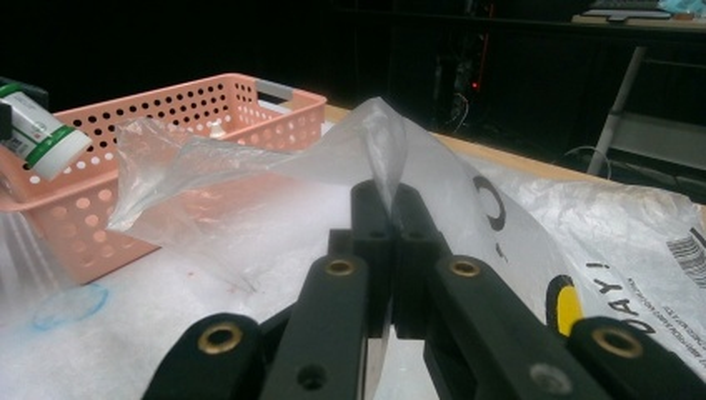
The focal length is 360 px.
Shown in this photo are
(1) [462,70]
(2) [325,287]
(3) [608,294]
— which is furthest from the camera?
(1) [462,70]

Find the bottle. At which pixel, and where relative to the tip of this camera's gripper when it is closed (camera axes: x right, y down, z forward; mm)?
(39, 125), offset (-218, -56, 128)

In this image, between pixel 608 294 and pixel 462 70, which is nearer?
pixel 608 294

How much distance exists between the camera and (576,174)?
1.473 feet

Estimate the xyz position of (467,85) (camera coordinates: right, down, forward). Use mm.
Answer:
(593, -589, 1868)

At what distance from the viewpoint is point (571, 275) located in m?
0.265

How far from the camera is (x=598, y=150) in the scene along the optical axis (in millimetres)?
1422

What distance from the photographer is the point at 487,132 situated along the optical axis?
187.6cm

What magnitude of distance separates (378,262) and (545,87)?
1.797 m

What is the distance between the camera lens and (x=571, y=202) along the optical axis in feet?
1.049

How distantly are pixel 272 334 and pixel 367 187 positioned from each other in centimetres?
5.7

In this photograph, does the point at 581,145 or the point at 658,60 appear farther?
the point at 581,145

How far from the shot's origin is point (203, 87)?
1.634 feet

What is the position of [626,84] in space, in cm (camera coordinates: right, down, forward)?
(98.9, -41.7, 129.4)

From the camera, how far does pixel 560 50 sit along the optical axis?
1.493m

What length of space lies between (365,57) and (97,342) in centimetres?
138.0

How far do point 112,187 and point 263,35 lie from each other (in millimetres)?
1096

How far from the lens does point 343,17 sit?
1.301 metres
